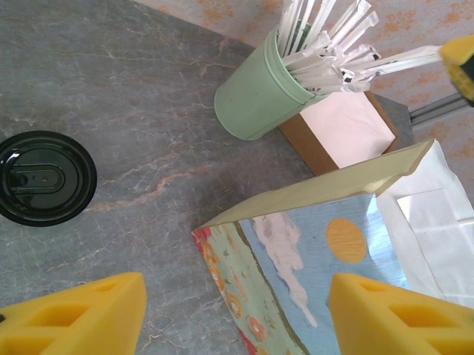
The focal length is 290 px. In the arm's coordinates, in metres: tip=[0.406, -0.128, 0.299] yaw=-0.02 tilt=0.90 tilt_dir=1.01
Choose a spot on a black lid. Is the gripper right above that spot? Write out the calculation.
Black lid: pixel (48, 173)
Spot straight below the gripper: (104, 271)
Offset right in the picture ≈ -0.067 m
Offset up in the picture ≈ 0.095 m
Picture right, in the arm's axes = (cos(yaw), sin(yaw)) = (cos(-0.02), sin(-0.02)) = (1.000, -0.020)
Picture up, in the arm's axes = (-sin(yaw), cos(yaw)) = (0.020, 1.000)
Move = offset right · picture right + offset up · picture up = -0.067 · (1.000, -0.020) + 0.095 · (0.020, 1.000) = (-0.065, 0.096) m
Goal = tip + move = (0.406, -0.128) + (-0.065, 0.096) = (0.341, -0.032) m
Distance to move = √((-0.065)² + 0.096²) = 0.116 m
Lined up (within 0.02 m)? 0.116 ≥ 0.02, so no
